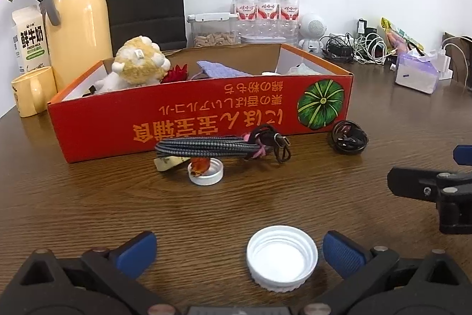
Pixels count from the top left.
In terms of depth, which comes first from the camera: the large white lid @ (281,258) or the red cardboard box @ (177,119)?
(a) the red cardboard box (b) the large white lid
b
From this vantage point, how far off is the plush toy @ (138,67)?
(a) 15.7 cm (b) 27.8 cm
b
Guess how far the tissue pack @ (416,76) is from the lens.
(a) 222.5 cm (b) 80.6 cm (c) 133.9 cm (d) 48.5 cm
d
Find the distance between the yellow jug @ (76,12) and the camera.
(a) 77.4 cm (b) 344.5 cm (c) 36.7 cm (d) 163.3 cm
c
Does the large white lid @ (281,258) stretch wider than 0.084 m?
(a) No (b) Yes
a
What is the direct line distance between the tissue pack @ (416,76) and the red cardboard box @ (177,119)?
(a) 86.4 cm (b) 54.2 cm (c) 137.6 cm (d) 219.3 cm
b
